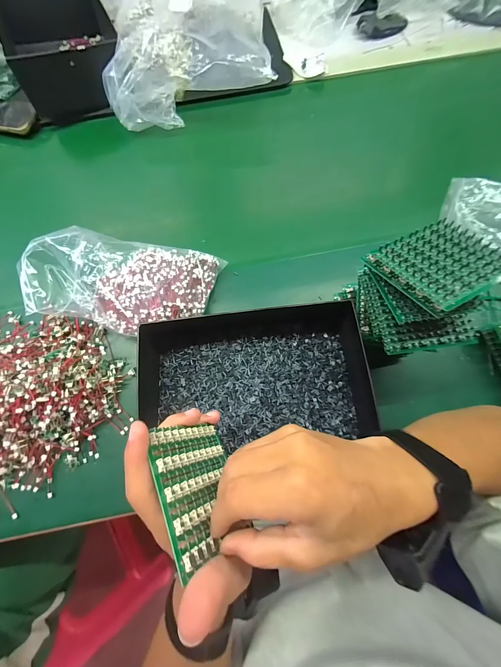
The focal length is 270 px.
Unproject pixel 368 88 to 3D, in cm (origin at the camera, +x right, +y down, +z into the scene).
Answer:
(28.5, -59.5, 66.7)

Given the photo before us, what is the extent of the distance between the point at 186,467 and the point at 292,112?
929 mm

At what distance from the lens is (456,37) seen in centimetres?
58.5

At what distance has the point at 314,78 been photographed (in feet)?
1.81

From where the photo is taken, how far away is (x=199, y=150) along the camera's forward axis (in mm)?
850

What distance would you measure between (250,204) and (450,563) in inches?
37.28

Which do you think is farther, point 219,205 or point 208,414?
point 219,205

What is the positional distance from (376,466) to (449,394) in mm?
262

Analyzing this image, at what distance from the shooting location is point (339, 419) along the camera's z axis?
0.31m

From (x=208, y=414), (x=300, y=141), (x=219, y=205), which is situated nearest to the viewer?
(x=208, y=414)

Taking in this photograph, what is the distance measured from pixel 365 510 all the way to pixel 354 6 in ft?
3.00

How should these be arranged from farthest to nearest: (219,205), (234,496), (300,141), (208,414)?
(219,205) → (300,141) → (208,414) → (234,496)

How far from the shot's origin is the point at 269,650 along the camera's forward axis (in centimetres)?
27.5

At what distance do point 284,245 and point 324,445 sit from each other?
0.84 meters

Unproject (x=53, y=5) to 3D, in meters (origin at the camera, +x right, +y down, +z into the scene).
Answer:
(-0.404, -0.673, 0.562)

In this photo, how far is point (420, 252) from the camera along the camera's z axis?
9.41 inches

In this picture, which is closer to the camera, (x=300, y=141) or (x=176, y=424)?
(x=176, y=424)

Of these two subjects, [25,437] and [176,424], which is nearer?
[176,424]

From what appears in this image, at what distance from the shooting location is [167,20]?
0.53 m

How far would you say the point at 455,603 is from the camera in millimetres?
240

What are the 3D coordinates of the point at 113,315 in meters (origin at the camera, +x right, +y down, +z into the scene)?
(-0.177, -0.023, 0.356)

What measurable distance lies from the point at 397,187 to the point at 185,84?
1.784 feet

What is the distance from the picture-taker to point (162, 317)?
342 millimetres
